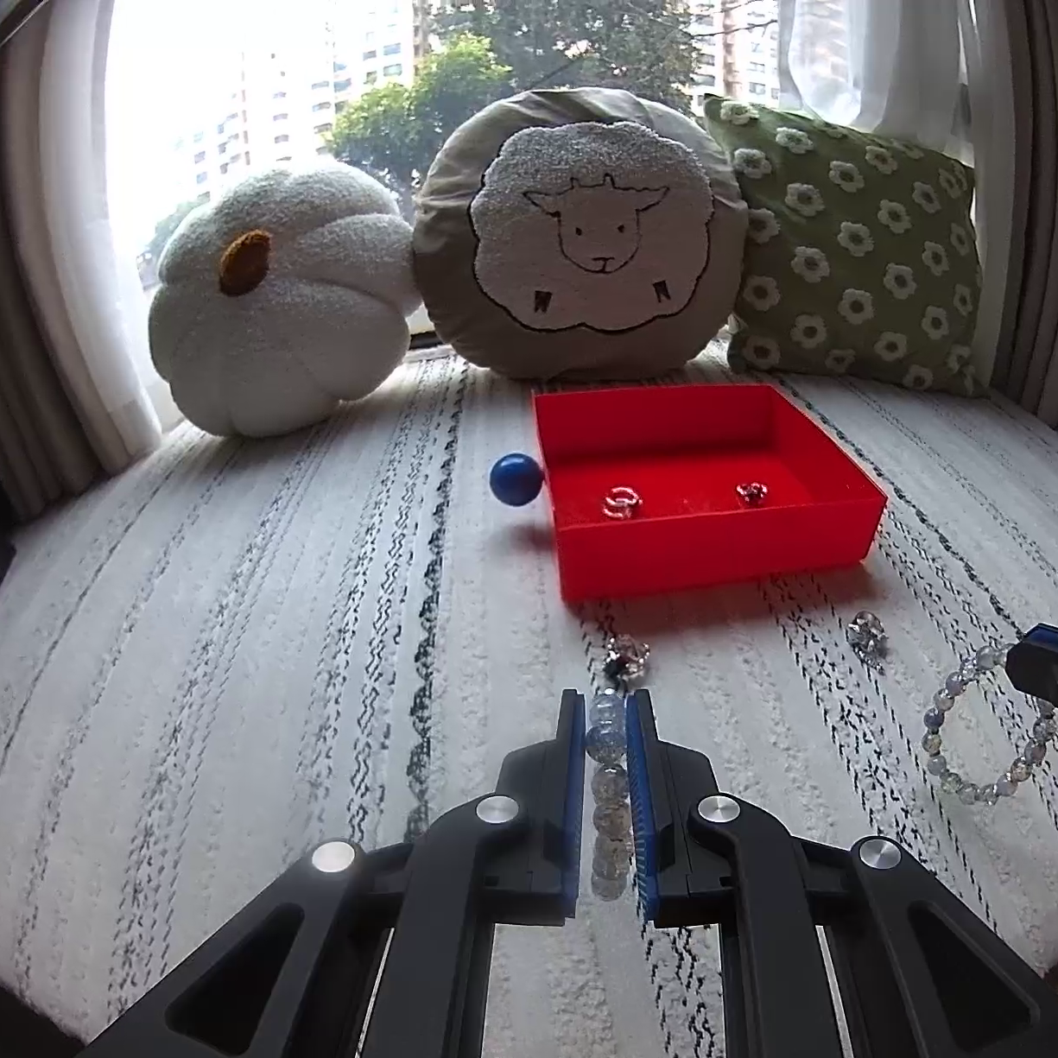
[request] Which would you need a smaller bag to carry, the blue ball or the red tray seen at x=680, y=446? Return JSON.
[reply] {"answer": "the blue ball"}
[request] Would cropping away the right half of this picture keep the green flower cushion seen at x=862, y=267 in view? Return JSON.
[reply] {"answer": "no"}
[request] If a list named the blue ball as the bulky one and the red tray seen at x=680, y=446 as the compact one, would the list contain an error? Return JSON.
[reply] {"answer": "yes"}
